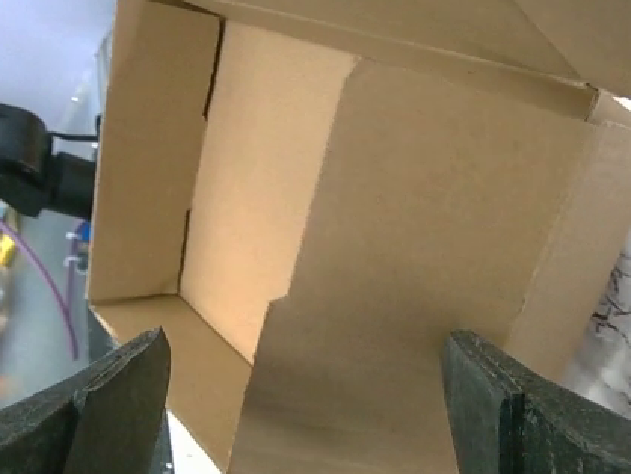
(1) Which of these is closer to the viewer: the point at [196, 50] or the point at [215, 397]?
Solution: The point at [215, 397].
(2) Which of these is closer to the viewer: the point at [189, 441] or the point at [455, 346]?
Solution: The point at [455, 346].
(3) Which of these is closer to the viewer: the point at [264, 147] or the point at [535, 231]?
Solution: The point at [535, 231].
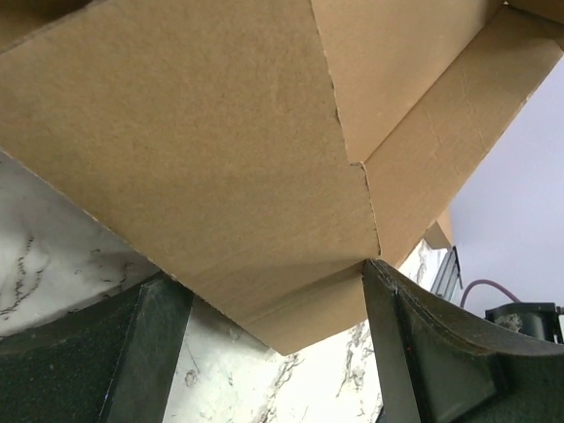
(4) Which of these is closer to the viewer: the point at [466, 272] or the point at [443, 14]?
Solution: The point at [443, 14].
(5) Which of these is closer to the viewer: the point at [0, 79] or the point at [248, 175]?
Solution: The point at [0, 79].
(6) Which of these is closer to the viewer: the point at [104, 267] or the point at [65, 403]?
Solution: The point at [65, 403].
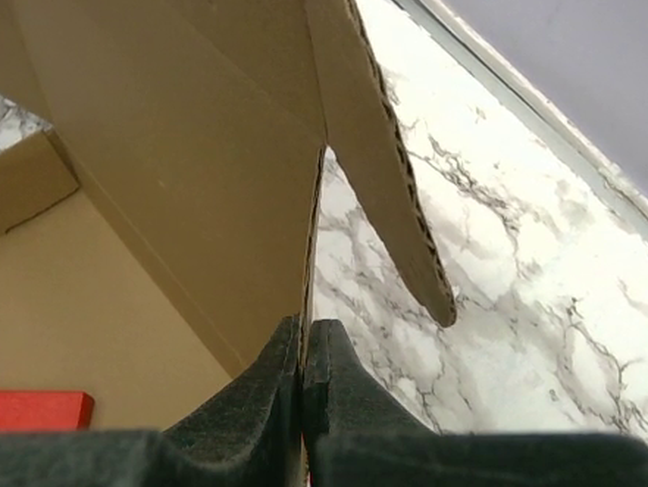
(7) Which of these is closer to the viewer: the point at [579, 275] or the point at [237, 25]?
Solution: The point at [237, 25].
(8) Which of these is closer to the viewer: the point at [284, 189] or the point at [62, 287]?
Solution: The point at [284, 189].
(9) Which of these is closer to the viewer: the point at [347, 427] or the point at [121, 311]?
Solution: The point at [347, 427].
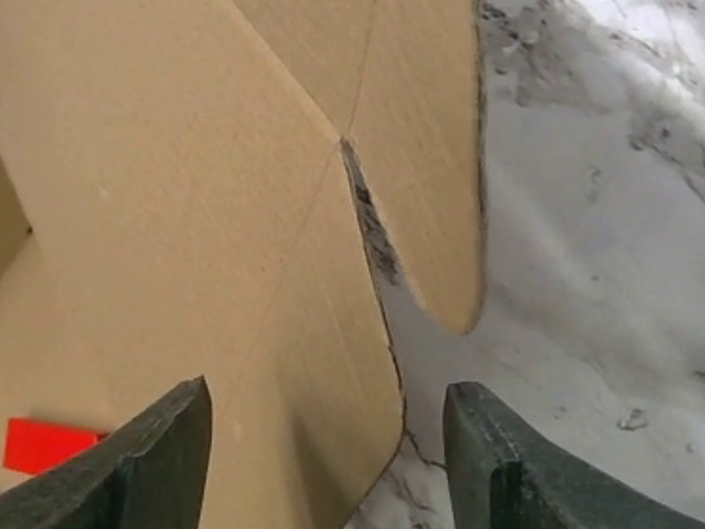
(10) Which of these is closer to the viewer: the point at [68, 475] or the point at [250, 352]?
Solution: The point at [68, 475].
(11) Which of these is closer to the viewer: the point at [550, 53] or the point at [76, 410]?
Solution: The point at [550, 53].
(12) Which of these is closer to the viewer: the point at [135, 280] or the point at [482, 528]?
Solution: The point at [482, 528].
